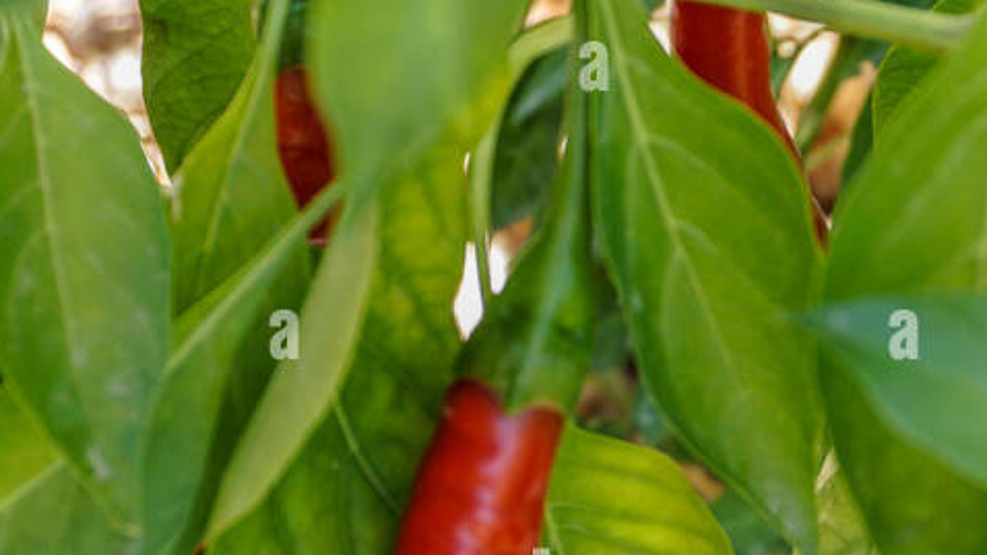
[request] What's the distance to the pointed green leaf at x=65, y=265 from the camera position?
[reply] Approximately 399 millimeters.
